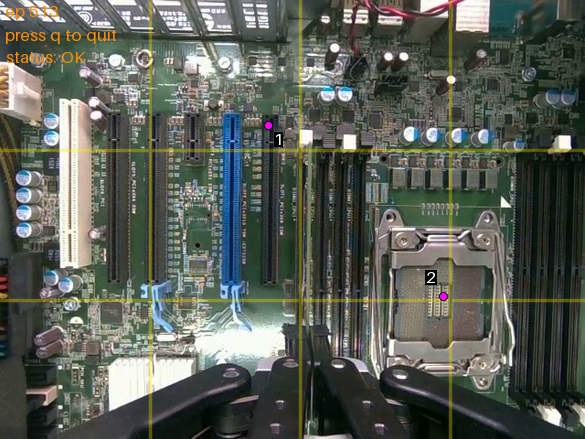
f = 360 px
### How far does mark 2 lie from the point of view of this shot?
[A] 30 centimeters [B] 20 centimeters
B

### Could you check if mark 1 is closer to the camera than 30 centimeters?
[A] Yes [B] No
A

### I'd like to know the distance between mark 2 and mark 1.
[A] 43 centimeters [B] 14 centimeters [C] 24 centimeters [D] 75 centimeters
B

